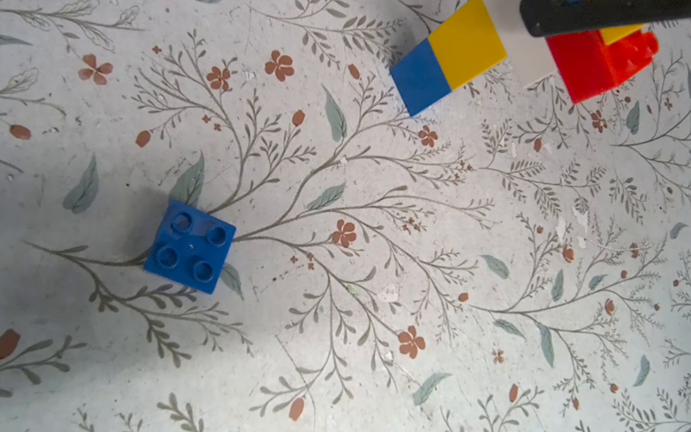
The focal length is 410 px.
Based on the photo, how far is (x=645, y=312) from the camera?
1.166 feet

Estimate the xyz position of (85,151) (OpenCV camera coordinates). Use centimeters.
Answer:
(-11.9, -2.8, 18.1)

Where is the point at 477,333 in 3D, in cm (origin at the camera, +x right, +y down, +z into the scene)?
(8.4, 7.2, 27.1)

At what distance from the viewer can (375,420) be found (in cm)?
23.0

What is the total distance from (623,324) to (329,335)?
256mm

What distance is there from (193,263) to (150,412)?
0.067 meters

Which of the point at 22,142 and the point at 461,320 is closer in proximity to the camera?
the point at 22,142

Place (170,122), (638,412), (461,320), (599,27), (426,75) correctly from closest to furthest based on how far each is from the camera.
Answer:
(599,27)
(170,122)
(426,75)
(461,320)
(638,412)

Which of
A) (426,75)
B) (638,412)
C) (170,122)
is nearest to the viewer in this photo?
(170,122)

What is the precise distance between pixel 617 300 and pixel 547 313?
0.263 ft

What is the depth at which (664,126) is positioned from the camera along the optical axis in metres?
0.406

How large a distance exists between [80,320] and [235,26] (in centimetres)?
15.9

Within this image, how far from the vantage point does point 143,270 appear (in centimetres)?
18.5

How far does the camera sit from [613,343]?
13.04 inches

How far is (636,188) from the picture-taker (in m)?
0.372

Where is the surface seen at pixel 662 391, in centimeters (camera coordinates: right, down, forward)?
(25.7, 13.5, 35.2)

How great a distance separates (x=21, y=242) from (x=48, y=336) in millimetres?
39

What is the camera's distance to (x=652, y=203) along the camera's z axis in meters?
0.381

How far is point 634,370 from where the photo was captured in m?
0.339

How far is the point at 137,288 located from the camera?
18.3 centimetres

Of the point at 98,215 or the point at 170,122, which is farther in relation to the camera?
the point at 170,122

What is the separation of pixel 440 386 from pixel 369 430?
0.176ft

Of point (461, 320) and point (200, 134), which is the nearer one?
point (200, 134)
